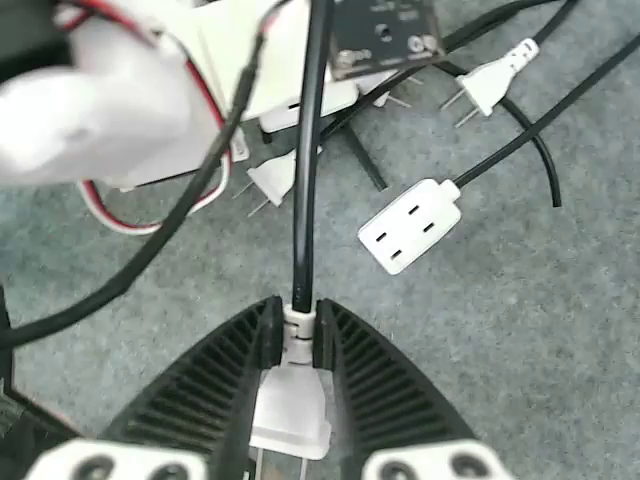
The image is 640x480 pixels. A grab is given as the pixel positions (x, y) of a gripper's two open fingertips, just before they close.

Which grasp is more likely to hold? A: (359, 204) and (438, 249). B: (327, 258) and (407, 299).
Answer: A

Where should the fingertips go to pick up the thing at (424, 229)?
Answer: [[379, 182], [440, 251]]

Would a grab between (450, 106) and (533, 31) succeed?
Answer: Yes

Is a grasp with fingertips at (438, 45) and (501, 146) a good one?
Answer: No

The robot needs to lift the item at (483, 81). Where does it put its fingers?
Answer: [[435, 137], [556, 11]]

